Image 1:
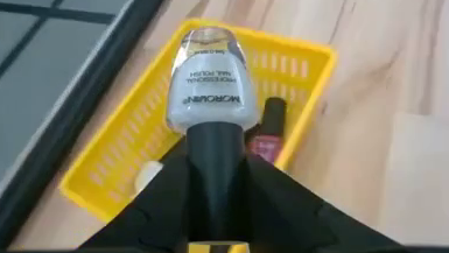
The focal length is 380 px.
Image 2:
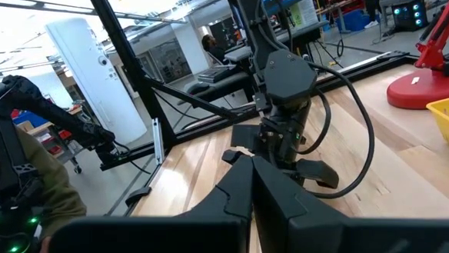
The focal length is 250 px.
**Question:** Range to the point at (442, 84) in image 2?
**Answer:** 440 mm

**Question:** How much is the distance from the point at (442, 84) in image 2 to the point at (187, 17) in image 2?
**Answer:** 5047 mm

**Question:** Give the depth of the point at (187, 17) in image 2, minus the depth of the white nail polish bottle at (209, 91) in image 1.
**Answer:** 4813 mm

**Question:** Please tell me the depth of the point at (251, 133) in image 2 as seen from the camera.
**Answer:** 349 mm

